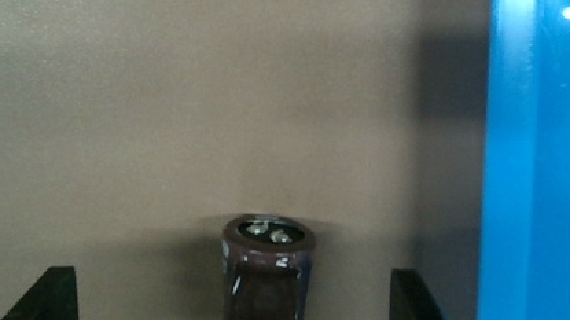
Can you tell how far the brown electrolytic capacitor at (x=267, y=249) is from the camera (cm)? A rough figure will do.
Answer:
The estimated depth of the brown electrolytic capacitor from the camera is 16 cm.
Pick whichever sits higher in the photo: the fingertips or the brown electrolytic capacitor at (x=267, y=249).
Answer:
In the photo, the brown electrolytic capacitor at (x=267, y=249) appears higher than the fingertips.
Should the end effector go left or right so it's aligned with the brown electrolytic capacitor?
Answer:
With the gripper as reference, the brown electrolytic capacitor sits to the right.
